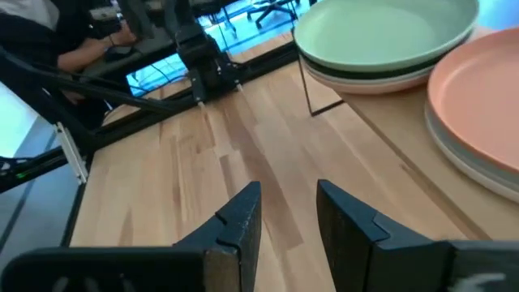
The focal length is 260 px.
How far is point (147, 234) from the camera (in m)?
0.454
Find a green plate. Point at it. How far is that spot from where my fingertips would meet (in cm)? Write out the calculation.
Where the fingertips would meet: pixel (289, 191), depth: about 10.9 cm
Green plate: pixel (361, 36), depth: about 33.9 cm
Forward = object depth - fingertip depth = 33.9 - 10.9 = 23.0 cm
Right of the fingertips: about 11.5 cm
Down from the fingertips: about -16.2 cm
Straight-line distance = sqrt(forward^2 + right^2 + down^2) = sqrt(23.0^2 + 11.5^2 + (-16.2)^2) = 30.4 cm
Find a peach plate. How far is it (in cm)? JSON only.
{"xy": [473, 89], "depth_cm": 23.7}
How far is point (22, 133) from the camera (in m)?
2.973
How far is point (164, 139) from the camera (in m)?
0.632
